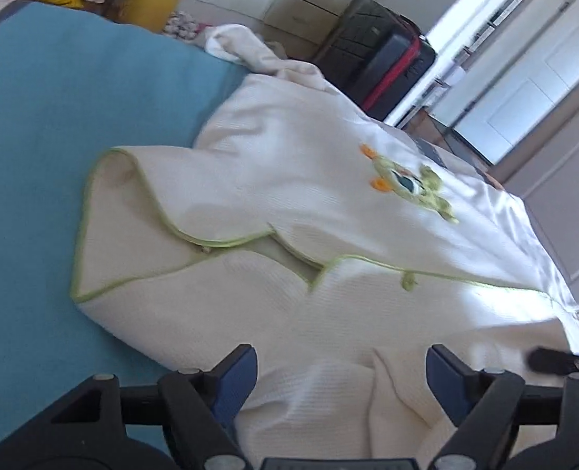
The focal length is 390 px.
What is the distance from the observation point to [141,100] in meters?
0.387

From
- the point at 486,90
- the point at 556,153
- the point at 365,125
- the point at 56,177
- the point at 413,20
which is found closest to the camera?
the point at 56,177

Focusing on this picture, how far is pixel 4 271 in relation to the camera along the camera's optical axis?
0.210 metres

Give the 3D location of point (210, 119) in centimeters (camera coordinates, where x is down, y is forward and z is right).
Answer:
(-12.1, 39.8, -8.4)

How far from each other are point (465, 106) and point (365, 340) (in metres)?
2.892

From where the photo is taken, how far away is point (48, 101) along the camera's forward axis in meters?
0.322

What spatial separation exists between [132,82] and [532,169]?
195.8 centimetres

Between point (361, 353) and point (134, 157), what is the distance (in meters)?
0.224

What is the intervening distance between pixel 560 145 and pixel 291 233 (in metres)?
1.921

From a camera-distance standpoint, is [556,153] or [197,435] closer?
[197,435]

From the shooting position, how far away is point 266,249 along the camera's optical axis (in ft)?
1.014

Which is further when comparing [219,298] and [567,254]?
[567,254]

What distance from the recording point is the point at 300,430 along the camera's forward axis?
0.215 metres

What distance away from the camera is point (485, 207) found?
2.024 feet

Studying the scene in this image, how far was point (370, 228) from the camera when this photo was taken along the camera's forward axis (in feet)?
1.267

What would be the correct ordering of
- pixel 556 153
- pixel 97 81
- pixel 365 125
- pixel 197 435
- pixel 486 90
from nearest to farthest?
1. pixel 197 435
2. pixel 97 81
3. pixel 365 125
4. pixel 556 153
5. pixel 486 90

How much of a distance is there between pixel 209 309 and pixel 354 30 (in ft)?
4.212

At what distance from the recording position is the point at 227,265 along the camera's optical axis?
0.905 feet

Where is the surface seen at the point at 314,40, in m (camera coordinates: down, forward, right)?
(-0.990, 1.836, 0.101)

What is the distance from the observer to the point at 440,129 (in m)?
2.595

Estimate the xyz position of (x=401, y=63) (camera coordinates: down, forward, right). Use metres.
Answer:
(-0.540, 1.115, 0.332)

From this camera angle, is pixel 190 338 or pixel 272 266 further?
pixel 272 266
